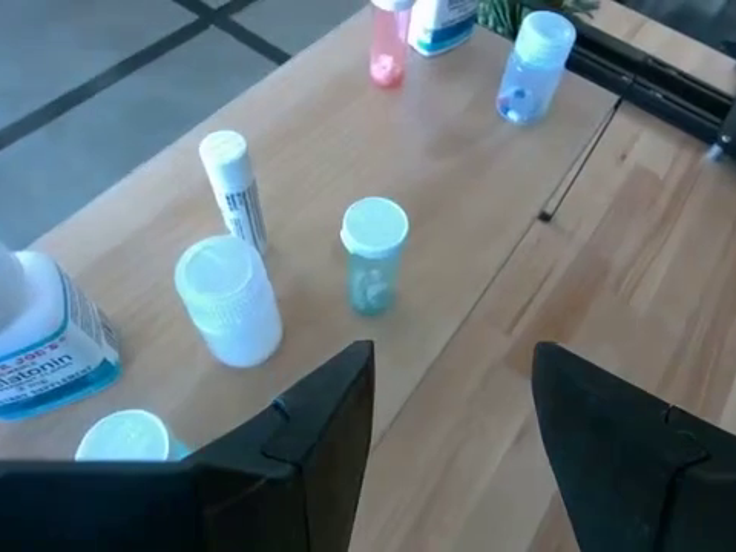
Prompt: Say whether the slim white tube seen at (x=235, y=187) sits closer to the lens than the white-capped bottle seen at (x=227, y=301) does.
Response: no

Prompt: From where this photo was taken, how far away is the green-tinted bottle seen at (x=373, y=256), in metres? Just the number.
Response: 0.199

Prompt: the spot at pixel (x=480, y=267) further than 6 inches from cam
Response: yes

